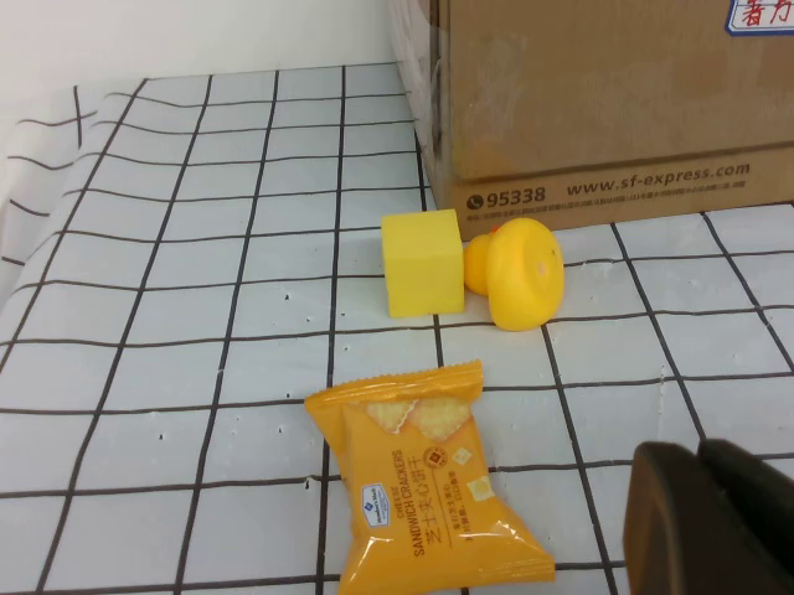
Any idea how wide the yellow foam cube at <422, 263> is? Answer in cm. About 3.6 cm across.
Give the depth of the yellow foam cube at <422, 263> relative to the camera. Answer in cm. 32.9 cm or so.
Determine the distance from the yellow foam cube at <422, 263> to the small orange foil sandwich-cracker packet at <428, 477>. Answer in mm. Around 110 mm, point to point.
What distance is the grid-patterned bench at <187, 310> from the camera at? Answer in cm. Roughly 36.1 cm.
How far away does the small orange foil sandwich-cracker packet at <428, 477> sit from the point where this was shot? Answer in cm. 25.0 cm or so.
